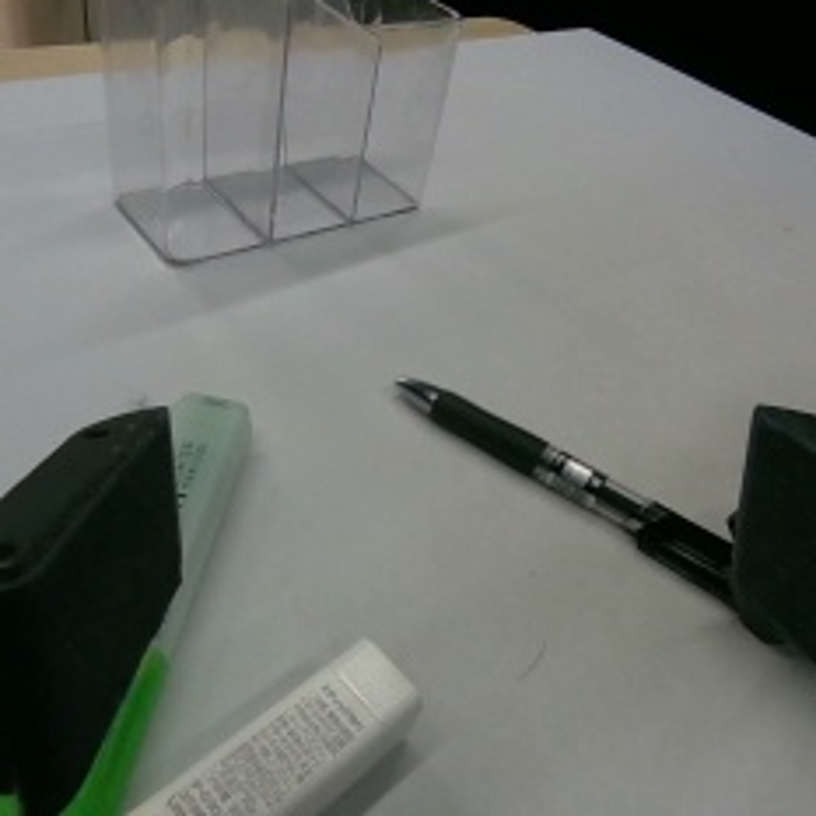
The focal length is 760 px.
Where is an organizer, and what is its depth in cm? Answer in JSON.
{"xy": [278, 75], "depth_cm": 26.3}
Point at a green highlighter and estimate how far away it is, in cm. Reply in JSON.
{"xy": [211, 422], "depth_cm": 21.5}
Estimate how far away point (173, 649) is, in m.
0.178
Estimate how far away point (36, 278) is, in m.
0.272
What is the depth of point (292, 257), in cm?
31.1
